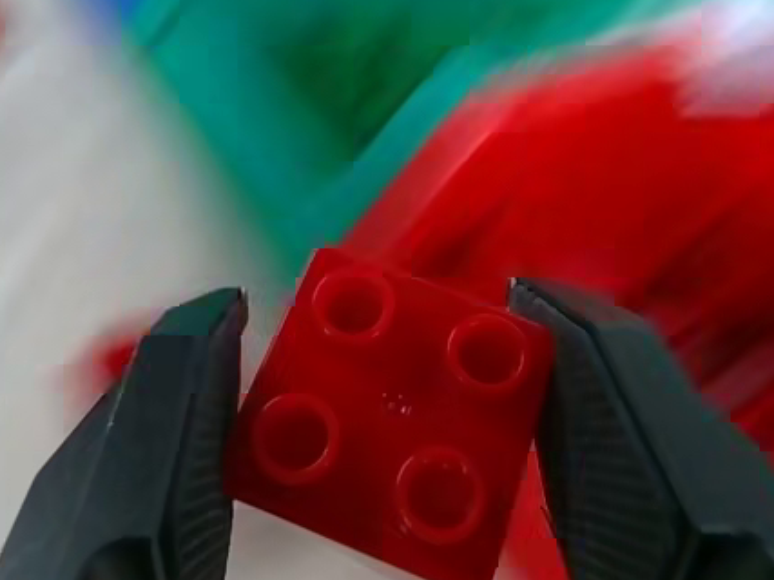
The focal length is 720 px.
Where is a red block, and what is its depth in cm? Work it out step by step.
Position in the image: (388, 417)
Edges: (255, 377), (527, 460)
Apparent span = √((527 - 255)² + (460 - 377)²) = 284 px
Physical span ≈ 3.2 cm
Distance = focal length × physical span / apparent span = 720 × 3.2 / 284 = 8.1 cm
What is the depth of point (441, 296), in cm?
8.5
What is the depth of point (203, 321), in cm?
8.4
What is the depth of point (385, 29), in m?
0.25
